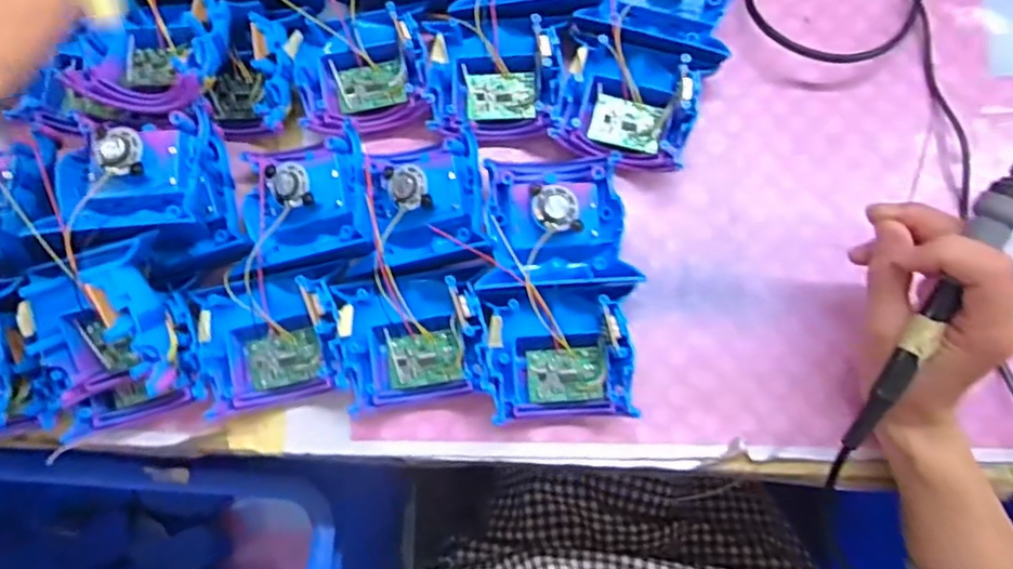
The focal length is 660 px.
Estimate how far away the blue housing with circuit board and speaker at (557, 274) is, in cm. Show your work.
Endpoints: (555, 163), (559, 414)
Real span ≈ 15.0 cm
Apparent span = √((559 − 555)² + (414 − 163)²) = 251 px
Distance = focal length × real span ÷ apparent span = 660 × 15.0 ÷ 251 = 39.4 cm
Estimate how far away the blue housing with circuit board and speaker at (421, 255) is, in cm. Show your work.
Endpoints: (395, 155), (426, 399)
Real span ≈ 14.5 cm
Apparent span = √((426 − 395)² + (399 − 155)²) = 246 px
Distance = focal length × real span ÷ apparent span = 660 × 14.5 ÷ 246 = 38.9 cm
